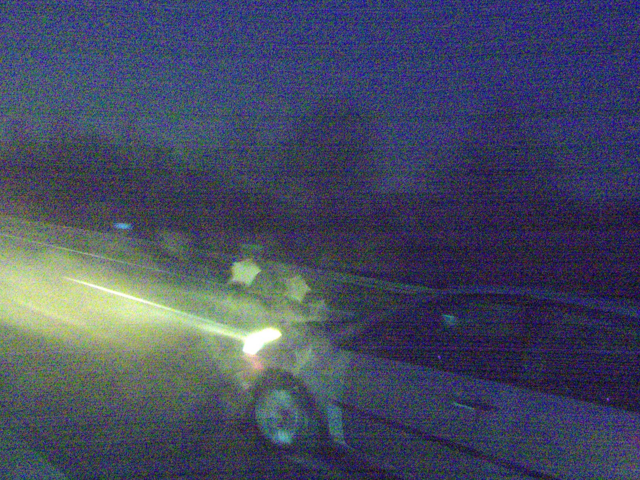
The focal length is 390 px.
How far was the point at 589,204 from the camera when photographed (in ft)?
59.2

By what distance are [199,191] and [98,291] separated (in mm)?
19939

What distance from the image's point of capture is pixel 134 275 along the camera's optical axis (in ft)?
39.8

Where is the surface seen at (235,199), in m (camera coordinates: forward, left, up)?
(25.44, 5.33, 2.45)

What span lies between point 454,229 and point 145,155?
1015 inches

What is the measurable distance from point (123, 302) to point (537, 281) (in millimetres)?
15678

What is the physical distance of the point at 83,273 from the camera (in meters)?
11.5

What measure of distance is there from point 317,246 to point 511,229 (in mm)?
9690

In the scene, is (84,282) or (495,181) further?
(495,181)

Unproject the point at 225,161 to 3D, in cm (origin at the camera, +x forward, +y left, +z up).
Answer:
(2724, 633, 509)

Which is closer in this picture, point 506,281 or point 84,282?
point 84,282

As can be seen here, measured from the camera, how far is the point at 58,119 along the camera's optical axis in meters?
40.6

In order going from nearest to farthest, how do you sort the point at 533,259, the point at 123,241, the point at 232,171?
the point at 533,259
the point at 123,241
the point at 232,171

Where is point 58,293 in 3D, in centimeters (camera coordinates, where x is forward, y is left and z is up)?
(798, 506, -100)

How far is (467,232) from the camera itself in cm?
1845

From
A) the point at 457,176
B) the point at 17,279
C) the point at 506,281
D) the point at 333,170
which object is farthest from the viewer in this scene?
the point at 333,170

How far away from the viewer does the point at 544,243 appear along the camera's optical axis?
61.1 ft

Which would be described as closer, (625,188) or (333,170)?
(625,188)

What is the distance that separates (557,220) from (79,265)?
17.9m

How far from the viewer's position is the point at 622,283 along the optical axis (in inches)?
585

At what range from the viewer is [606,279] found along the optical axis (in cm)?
1385

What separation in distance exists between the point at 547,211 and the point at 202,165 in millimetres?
21818

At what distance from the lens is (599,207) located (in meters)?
17.6
